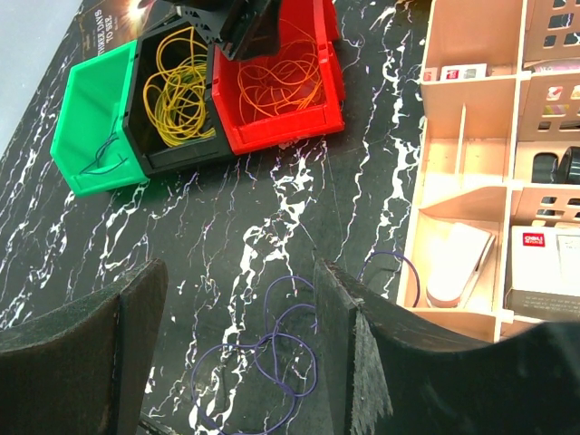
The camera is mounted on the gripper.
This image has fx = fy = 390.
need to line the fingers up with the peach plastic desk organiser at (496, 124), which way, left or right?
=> right
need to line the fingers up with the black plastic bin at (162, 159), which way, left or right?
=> left
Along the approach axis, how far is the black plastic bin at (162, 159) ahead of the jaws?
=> 26.7 centimetres
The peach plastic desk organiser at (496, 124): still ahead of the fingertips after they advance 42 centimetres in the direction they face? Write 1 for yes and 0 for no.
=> 0
